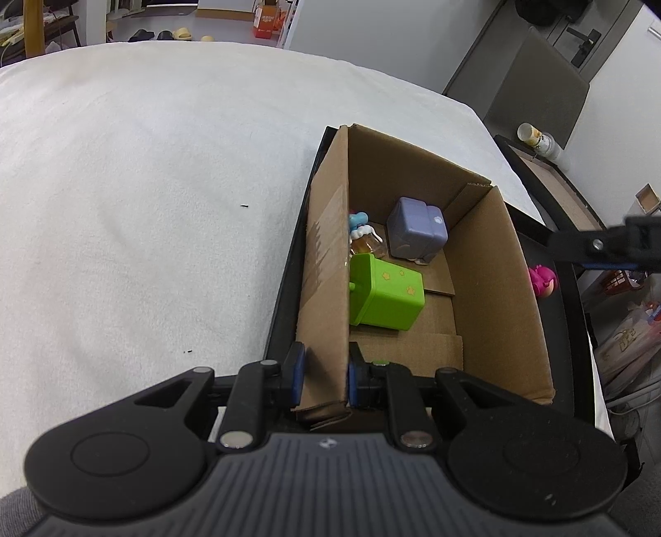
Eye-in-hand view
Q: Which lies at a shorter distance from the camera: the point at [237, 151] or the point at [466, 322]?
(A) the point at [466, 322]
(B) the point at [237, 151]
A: A
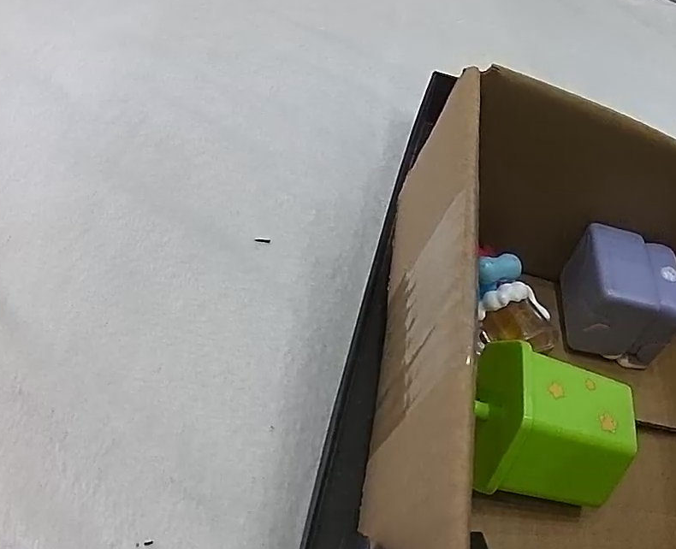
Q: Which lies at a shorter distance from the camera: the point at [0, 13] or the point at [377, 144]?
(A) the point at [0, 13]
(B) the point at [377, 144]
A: B
